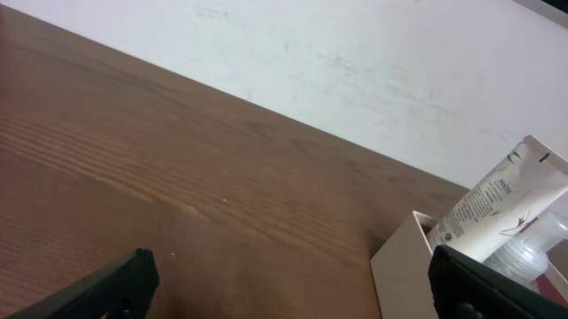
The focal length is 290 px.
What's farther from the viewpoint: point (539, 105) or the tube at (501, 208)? point (539, 105)
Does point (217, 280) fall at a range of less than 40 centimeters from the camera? yep
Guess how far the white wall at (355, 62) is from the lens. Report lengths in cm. approximately 55.5 centimeters
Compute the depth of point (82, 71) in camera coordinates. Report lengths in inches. approximately 18.2 inches
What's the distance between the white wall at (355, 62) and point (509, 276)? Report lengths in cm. approximately 42.3 centimeters
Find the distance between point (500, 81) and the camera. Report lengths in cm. approximately 55.5 centimeters
